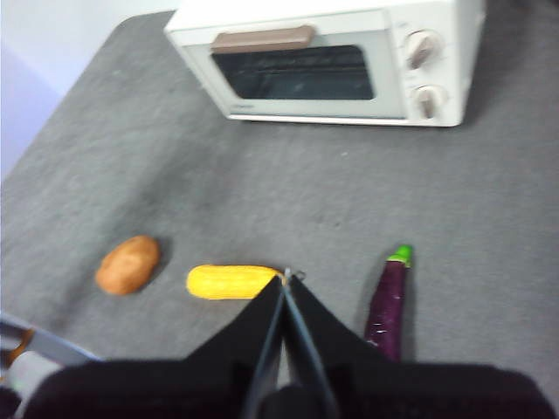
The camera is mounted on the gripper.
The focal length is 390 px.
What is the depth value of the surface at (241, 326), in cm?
about 9.3 centimetres
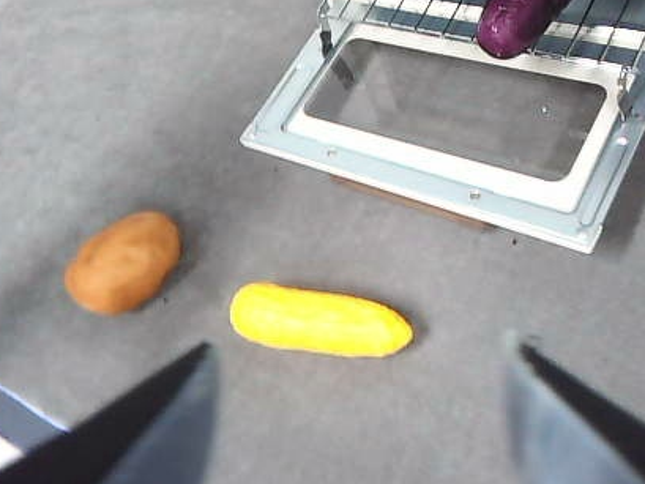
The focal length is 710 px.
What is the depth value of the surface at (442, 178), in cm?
about 49.6 centimetres
